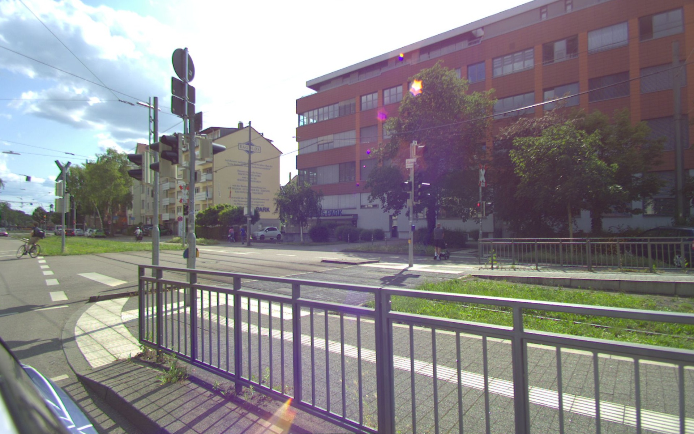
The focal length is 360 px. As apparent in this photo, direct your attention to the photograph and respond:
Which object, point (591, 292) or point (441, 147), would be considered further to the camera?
point (441, 147)

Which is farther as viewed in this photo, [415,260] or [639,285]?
[415,260]

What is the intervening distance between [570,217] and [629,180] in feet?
11.9

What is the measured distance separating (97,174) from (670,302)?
72357mm

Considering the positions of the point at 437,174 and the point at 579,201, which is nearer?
the point at 579,201

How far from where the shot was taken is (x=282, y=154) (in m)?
65.1

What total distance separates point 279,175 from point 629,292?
5964cm

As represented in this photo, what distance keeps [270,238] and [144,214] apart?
52.1 metres

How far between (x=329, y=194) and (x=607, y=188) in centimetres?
3761

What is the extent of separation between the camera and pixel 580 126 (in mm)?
20991

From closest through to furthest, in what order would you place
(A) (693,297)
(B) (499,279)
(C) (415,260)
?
(A) (693,297) < (B) (499,279) < (C) (415,260)

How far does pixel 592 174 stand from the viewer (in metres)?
15.9

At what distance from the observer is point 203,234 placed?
44.1m

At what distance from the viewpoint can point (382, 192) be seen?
27156 mm

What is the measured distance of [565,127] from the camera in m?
17.6

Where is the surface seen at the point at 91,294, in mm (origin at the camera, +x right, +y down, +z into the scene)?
(-5644, 1725, 8147)

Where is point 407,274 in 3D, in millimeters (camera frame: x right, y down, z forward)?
(2109, 1822, 11479)

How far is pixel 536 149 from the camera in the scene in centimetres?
1815

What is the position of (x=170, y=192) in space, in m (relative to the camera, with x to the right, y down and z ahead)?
(-32.60, -4.20, 68.81)

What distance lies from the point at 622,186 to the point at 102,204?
3162 inches

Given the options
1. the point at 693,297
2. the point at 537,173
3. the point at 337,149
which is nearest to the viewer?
the point at 693,297

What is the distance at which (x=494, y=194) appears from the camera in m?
25.9

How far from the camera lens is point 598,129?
71.1 ft
